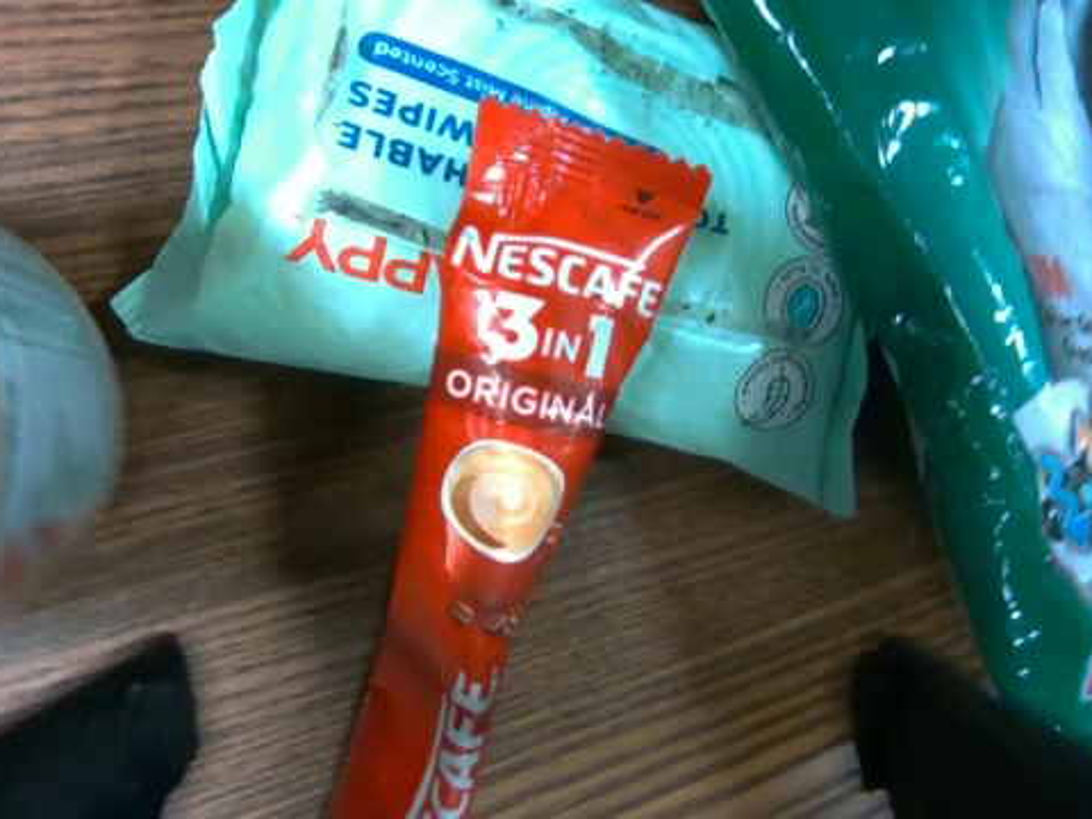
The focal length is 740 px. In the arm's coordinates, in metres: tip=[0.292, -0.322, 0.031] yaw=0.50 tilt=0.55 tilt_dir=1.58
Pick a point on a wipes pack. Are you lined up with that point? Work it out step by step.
Wipes pack: pixel (292, 280)
Going straight down, the gripper lands at: (507, 649)
Error right in the picture ≈ -0.030 m
Error up in the picture ≈ 0.052 m
Picture right, in the arm's axes = (cos(yaw), sin(yaw)) = (cos(0.50), sin(0.50)) = (0.878, 0.479)
Picture up, in the arm's axes = (-sin(yaw), cos(yaw)) = (-0.479, 0.878)
Move = error right × picture right + error up × picture up = -0.030 × (0.878, 0.479) + 0.052 × (-0.479, 0.878) = (-0.051, 0.031) m
Target = tip + move = (0.292, -0.322) + (-0.051, 0.031) = (0.241, -0.291) m
Length of the move = √((-0.051)² + 0.031²) = 0.060 m
Lined up (within 0.02 m)? 0.060 ≥ 0.02, so no
